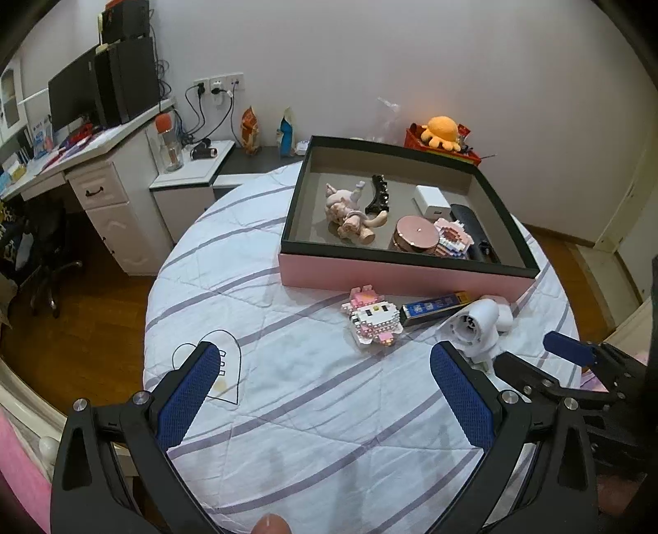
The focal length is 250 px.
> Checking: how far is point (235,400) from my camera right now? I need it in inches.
6.8 in
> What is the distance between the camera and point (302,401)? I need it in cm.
17.7 cm
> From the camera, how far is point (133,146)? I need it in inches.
26.9 in
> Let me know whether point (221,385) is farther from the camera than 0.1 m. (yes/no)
Yes
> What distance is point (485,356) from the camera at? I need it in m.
0.187 m
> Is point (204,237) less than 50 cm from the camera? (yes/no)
Yes
